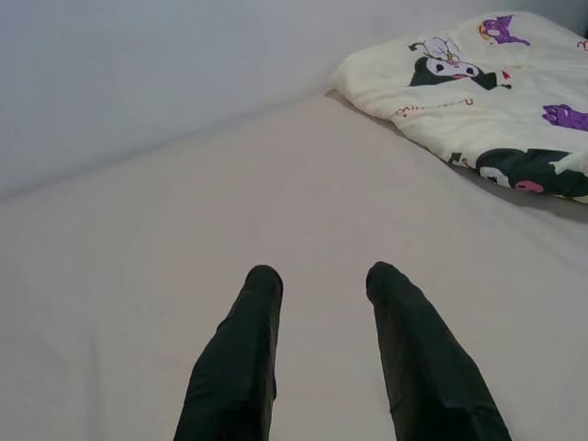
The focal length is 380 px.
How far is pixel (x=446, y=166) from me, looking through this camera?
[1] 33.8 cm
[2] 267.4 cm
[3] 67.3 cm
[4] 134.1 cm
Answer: 3
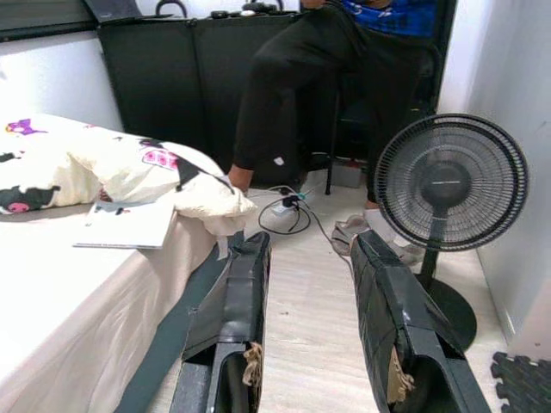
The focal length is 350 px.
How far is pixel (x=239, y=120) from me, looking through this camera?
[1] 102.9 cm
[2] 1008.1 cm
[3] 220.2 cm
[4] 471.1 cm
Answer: 1
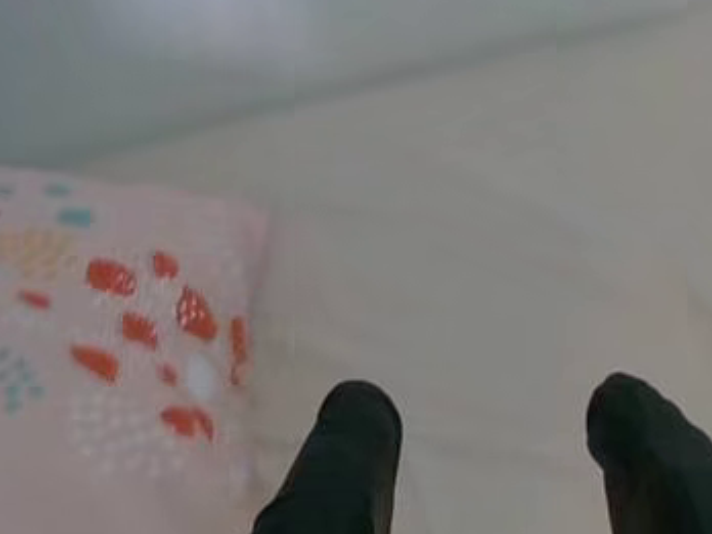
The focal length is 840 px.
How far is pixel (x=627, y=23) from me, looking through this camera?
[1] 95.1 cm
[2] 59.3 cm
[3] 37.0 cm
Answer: 1
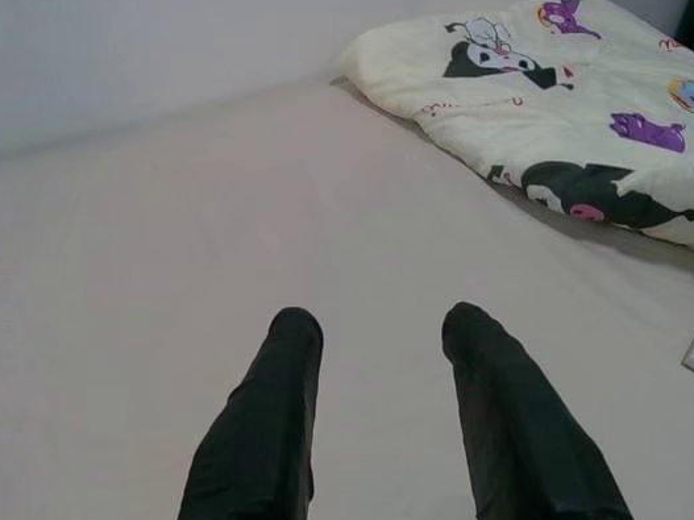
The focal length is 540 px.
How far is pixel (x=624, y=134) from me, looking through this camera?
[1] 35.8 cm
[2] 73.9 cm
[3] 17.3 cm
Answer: 2
